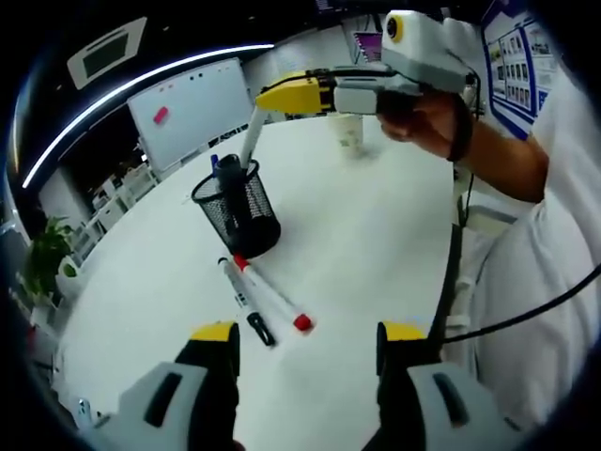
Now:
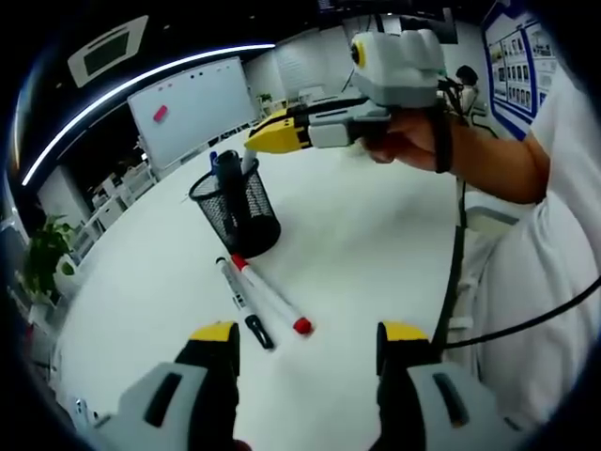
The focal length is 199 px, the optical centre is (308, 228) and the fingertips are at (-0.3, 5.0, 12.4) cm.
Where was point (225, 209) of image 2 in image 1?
[227, 211]
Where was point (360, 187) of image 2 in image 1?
[360, 187]
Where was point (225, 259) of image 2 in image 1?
[227, 259]
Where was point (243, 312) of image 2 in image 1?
[245, 311]
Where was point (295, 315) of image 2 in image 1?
[295, 312]
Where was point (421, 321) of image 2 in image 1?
[419, 321]
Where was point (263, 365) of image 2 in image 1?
[265, 363]
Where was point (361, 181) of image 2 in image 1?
[361, 181]
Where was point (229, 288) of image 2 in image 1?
[231, 287]
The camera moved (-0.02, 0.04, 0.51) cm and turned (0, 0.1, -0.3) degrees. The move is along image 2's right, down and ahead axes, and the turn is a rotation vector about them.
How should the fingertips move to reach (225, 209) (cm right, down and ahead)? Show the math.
In image 1: (227, 211)
Lens distortion: small
Corrected for the turn = (227, 211) rotated by (0, -0.1, 0.3) degrees = (227, 211)
Shift in x = 227 - 225 = 2 px, too small to triangulate
Estimated depth ≈ 19.2 cm
Right of the camera ≈ -8.5 cm
Down from the camera ≈ -2.0 cm
From the fingertips = (right, down, depth) - fingertips = (-8.5, -2.0, 19.2) - (-0.3, 5.0, 12.4) = (-8.2, -7.0, 6.8) cm
Would closing now pinch that exact spot? no
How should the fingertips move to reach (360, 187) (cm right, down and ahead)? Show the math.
In image 1: (360, 187)
Lens distortion: small
Corrected for the turn = (360, 187) rotated by (0, -0.1, 0.3) degrees = (360, 187)
Shift in x = 360 - 360 = 0 px, too small to triangulate
Estimated depth ≈ 29.6 cm
Right of the camera ≈ 8.0 cm
Down from the camera ≈ -6.4 cm
From the fingertips = (right, down, depth) - fingertips = (8.0, -6.4, 29.6) - (-0.3, 5.0, 12.4) = (8.3, -11.4, 17.2) cm
Would closing now pinch that exact spot? no
